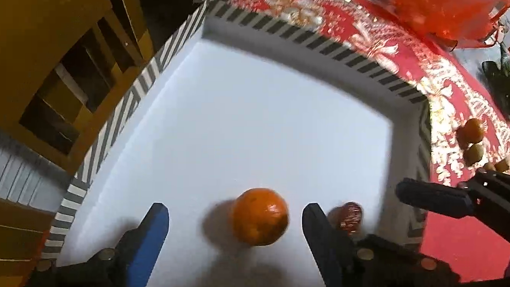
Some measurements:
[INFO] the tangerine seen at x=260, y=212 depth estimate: 4.8 inches
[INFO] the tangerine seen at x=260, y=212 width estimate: 1.3 inches
